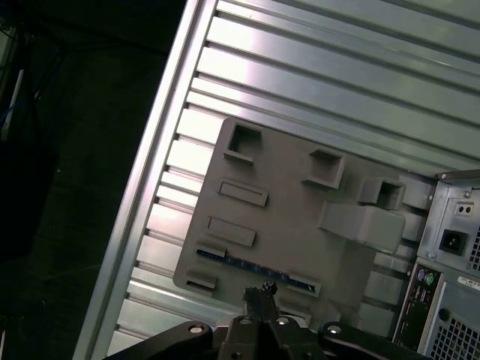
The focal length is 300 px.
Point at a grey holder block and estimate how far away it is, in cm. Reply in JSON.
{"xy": [372, 226], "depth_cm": 20.7}
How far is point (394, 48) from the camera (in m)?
0.357
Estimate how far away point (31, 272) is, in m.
1.154
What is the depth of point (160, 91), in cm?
35.7
